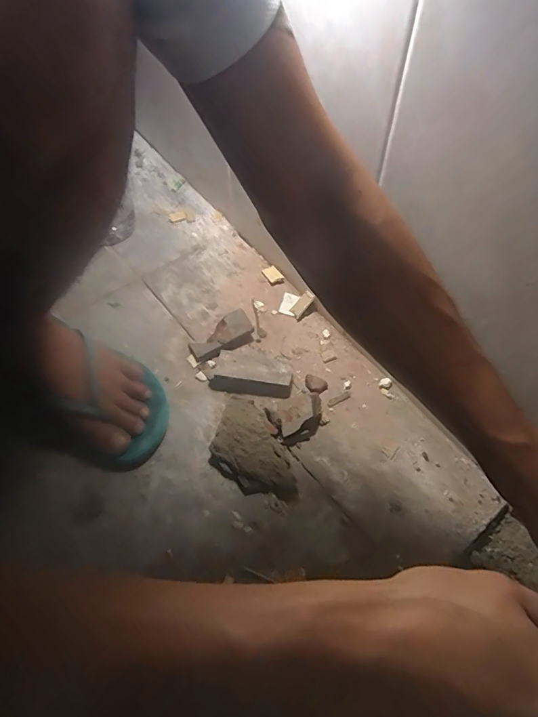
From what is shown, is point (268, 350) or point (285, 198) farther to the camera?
point (268, 350)

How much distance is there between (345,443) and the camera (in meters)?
0.464

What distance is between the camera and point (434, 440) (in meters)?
0.467

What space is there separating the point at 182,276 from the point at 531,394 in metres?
0.447

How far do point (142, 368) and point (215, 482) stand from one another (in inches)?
6.15

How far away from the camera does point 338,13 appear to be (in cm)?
31.4

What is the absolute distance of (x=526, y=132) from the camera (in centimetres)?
25.9

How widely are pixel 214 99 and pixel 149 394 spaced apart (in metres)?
0.314

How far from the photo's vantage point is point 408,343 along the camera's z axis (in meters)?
0.296

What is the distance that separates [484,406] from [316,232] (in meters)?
0.162

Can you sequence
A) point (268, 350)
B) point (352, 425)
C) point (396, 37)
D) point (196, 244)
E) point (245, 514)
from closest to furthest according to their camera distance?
1. point (396, 37)
2. point (245, 514)
3. point (352, 425)
4. point (268, 350)
5. point (196, 244)

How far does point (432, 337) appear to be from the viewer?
11.30 inches

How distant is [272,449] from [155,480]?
125mm

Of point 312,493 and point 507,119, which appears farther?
point 312,493

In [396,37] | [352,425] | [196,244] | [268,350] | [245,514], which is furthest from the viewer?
[196,244]

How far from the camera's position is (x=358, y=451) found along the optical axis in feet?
1.510

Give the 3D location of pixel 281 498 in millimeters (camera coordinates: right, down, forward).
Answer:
(13, 141, 431)

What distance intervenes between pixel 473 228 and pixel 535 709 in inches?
11.03

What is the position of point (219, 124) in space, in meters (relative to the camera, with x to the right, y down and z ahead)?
(-0.030, -0.141, 0.258)

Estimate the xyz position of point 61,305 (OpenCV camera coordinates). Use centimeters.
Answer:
(-27.5, -7.1, 56.7)

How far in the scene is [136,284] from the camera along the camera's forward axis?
596 millimetres

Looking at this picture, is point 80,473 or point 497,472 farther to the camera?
point 80,473

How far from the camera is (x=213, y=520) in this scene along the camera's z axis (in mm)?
417
